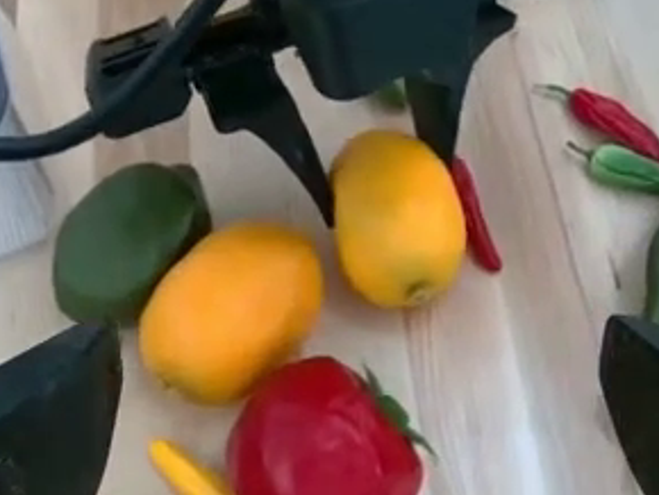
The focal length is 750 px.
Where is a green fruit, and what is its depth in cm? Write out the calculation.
Pixel: (128, 239)
Edges: (62, 312), (185, 166)
Size in pixels = √((185 − 62)² + (312 − 166)²) = 191 px
Real size ≈ 7.6 cm
Depth = focal length × real size / size in pixels = 750 × 7.6 / 191 = 29.8 cm
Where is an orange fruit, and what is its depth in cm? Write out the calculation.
Pixel: (230, 307)
Edges: (158, 378), (308, 240)
Size in pixels = √((308 − 158)² + (378 − 240)²) = 204 px
Real size ≈ 7.7 cm
Depth = focal length × real size / size in pixels = 750 × 7.7 / 204 = 28.3 cm
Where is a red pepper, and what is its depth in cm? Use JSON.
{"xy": [321, 457], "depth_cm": 23.4}
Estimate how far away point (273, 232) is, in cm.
28.7
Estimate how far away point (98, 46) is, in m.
0.261
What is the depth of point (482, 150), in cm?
34.8
